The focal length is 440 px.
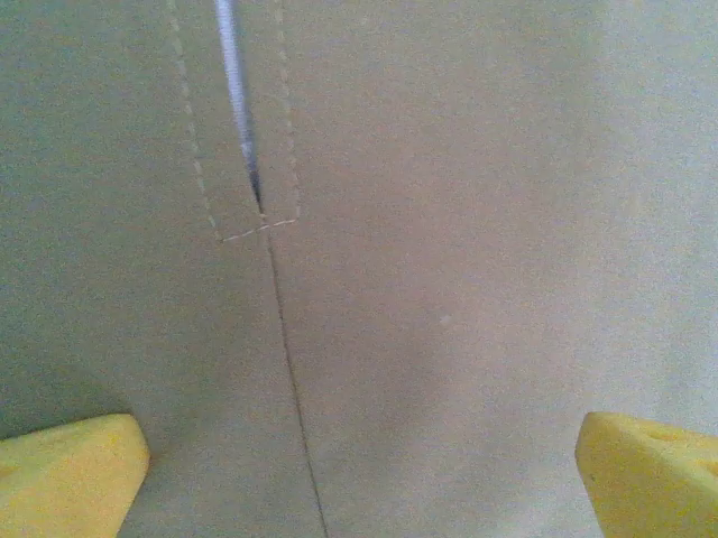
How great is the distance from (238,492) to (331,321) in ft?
0.154

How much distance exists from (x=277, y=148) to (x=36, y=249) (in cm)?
4.7

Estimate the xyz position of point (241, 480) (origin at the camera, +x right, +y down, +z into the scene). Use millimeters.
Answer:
(-26, 50, 104)

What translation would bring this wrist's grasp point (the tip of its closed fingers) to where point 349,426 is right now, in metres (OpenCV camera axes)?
(-0.002, 0.005, 0.021)

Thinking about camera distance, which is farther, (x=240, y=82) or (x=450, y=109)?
(x=450, y=109)

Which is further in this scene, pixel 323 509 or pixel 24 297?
pixel 323 509

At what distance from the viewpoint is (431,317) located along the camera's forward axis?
0.381 feet

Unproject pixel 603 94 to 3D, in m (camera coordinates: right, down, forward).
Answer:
(0.071, -0.050, 0.123)

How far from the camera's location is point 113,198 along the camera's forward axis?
80 millimetres

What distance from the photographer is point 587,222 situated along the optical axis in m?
0.133

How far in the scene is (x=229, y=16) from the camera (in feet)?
0.264

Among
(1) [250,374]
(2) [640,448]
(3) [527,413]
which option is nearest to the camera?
(2) [640,448]

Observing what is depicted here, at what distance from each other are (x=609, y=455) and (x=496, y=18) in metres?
0.098

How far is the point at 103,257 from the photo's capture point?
8.1 centimetres

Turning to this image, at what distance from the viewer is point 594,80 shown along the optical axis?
0.121 metres

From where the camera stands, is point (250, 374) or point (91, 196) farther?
point (250, 374)

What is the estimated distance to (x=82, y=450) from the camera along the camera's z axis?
7.4 cm

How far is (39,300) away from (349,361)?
6.6 centimetres

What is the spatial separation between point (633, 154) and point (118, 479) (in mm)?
161

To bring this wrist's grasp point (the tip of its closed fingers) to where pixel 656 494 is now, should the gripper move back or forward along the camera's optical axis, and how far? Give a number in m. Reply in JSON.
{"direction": "back", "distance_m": 0.022}

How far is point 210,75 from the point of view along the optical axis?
8.1 centimetres

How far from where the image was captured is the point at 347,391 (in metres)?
0.111

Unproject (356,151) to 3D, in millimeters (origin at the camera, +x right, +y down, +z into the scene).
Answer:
(1, -26, 97)

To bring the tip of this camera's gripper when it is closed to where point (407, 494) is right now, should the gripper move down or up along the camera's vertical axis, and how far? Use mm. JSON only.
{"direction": "down", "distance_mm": 31}

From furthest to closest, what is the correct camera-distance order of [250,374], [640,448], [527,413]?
[527,413], [250,374], [640,448]

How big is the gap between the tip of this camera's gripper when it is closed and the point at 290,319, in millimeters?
29

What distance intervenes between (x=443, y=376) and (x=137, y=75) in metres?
0.101
